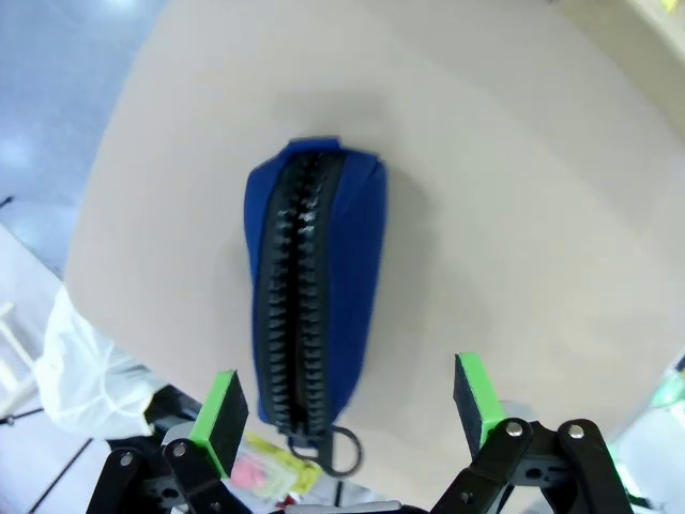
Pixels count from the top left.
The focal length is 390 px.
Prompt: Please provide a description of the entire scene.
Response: A blue pouch with a large black zipper rests on a pale, light-coloured surface, viewed from above. Two black gripper fingers with bright green strips are visible at the bottom of the picture. Beyond the surface, a bluish-grey floor and a white bag-like item can be seen on the left.

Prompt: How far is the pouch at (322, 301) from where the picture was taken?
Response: 21.3 centimetres

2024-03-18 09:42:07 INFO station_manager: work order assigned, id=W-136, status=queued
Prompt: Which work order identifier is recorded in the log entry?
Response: W-136

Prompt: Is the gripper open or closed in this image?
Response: The gripper is open.

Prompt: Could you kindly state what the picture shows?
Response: The picture shows a blue zippered pouch lying on a pale surface, with the two fingers of a gripper near the bottom edge.

